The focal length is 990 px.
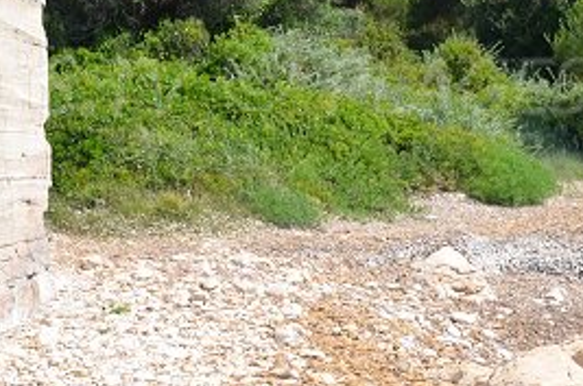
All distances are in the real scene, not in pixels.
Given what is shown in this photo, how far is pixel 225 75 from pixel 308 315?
7.69 m

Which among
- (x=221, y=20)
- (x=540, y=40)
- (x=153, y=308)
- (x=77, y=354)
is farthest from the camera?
(x=540, y=40)

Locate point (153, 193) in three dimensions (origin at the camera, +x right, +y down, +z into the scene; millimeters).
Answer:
(-1140, -4, 8280)

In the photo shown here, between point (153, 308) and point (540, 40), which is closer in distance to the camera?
point (153, 308)

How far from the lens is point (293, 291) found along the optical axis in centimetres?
580

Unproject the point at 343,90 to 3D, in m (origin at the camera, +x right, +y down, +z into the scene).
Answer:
(0.69, -1.35, 12.98)

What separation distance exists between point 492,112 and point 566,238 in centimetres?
724

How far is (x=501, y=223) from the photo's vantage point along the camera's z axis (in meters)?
9.06

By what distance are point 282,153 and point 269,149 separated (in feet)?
0.45

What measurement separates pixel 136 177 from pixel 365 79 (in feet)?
19.3

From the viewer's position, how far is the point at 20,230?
4.51 metres

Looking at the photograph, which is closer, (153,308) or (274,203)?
(153,308)

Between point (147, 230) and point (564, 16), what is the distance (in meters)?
12.9

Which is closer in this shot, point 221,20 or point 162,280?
point 162,280

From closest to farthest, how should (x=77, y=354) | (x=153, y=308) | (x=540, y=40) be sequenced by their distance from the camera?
(x=77, y=354) < (x=153, y=308) < (x=540, y=40)

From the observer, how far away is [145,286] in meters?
5.58

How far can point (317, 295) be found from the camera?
576 cm

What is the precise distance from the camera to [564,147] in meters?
14.5

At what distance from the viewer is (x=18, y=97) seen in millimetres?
4483

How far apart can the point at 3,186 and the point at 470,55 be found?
46.1 feet

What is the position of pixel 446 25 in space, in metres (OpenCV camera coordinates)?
(3.75, -4.06, 23.63)

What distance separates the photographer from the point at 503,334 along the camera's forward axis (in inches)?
215

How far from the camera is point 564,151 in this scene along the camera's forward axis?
1412 centimetres
